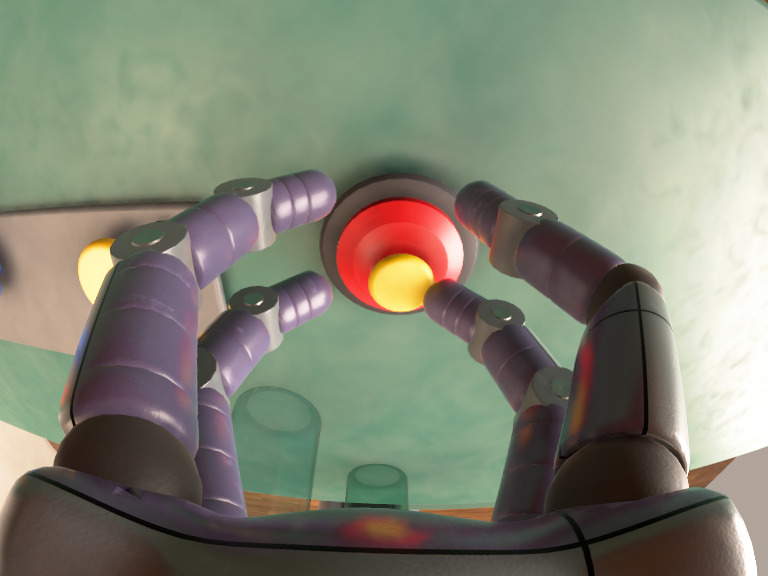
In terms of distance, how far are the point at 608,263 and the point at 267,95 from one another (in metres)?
0.15

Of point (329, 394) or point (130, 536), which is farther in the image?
point (329, 394)

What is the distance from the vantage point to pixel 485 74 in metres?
0.15

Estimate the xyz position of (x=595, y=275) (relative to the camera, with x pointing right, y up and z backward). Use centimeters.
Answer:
(5.3, 0.3, -8.8)

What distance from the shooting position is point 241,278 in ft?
0.70

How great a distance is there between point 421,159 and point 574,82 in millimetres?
85

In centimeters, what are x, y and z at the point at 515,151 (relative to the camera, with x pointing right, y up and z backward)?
(6.3, 6.6, -17.3)

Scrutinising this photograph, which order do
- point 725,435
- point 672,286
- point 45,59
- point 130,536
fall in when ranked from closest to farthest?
point 130,536
point 45,59
point 672,286
point 725,435

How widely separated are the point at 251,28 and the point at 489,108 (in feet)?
0.38

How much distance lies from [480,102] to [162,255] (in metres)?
0.15

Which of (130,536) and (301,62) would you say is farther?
(301,62)

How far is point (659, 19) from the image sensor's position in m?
0.13

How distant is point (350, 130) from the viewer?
169 mm

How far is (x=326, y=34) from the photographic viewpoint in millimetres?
144

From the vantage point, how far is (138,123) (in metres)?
0.16

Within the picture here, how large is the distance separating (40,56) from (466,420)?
0.38 metres

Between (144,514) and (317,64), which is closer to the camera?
(144,514)

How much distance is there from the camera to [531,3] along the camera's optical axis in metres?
0.13

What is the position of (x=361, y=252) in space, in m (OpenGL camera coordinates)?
(-0.010, 0.016, -0.175)

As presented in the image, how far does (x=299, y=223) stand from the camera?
130 mm

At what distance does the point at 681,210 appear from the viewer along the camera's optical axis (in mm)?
184

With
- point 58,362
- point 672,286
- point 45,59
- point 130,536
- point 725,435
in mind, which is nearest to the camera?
point 130,536

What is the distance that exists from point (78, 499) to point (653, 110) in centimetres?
24.2
